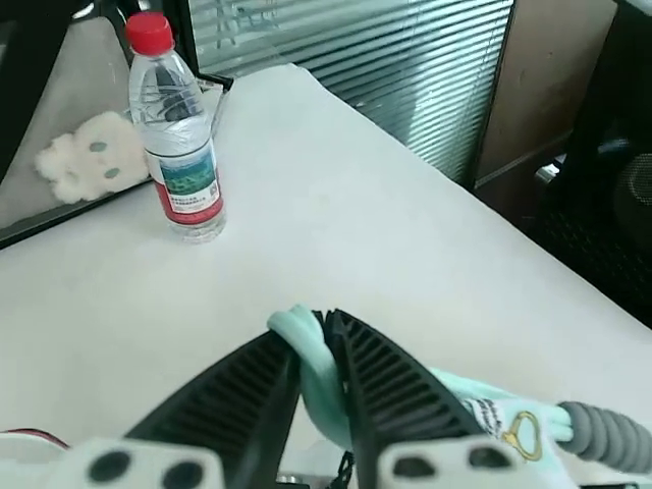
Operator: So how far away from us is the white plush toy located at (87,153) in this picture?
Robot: 0.465 m
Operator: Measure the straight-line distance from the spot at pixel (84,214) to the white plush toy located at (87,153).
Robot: 0.088 m
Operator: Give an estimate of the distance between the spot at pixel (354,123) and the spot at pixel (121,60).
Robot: 0.328 m
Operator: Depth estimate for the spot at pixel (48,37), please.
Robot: 0.395 m
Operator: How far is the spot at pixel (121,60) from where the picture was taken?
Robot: 0.444 m
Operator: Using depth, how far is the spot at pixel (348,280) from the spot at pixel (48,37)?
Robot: 0.354 m
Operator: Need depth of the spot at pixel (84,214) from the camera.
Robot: 0.522 m
